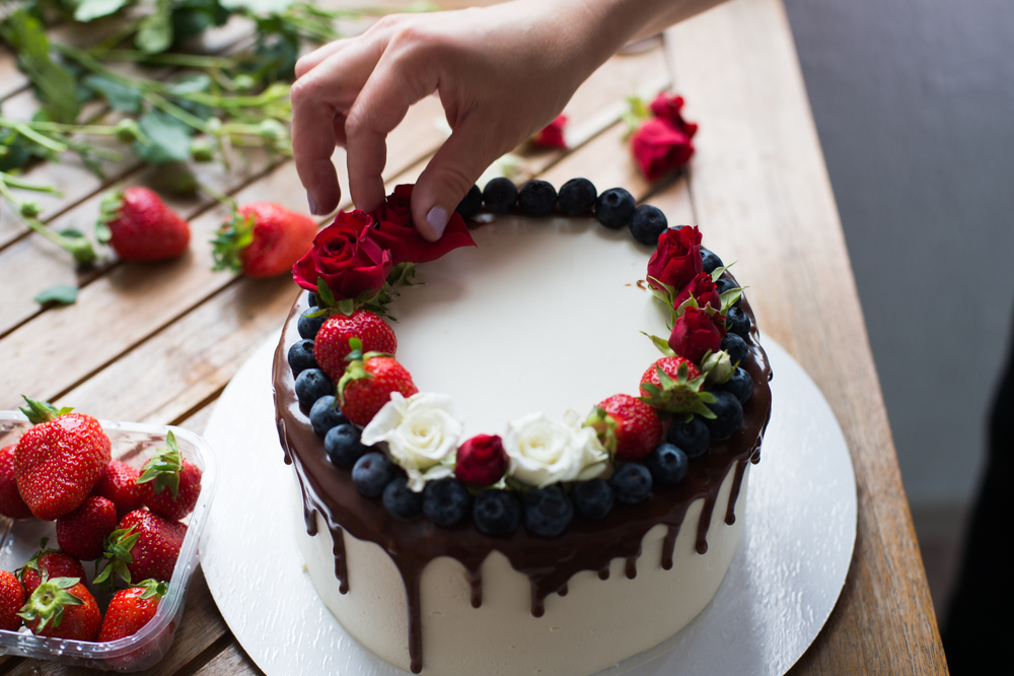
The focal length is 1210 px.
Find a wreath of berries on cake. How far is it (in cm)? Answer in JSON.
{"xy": [531, 447], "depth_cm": 39.4}
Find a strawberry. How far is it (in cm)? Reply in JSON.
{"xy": [59, 459], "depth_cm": 45.8}
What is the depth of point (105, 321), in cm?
58.2
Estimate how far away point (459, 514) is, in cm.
39.5
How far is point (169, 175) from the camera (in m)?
0.66
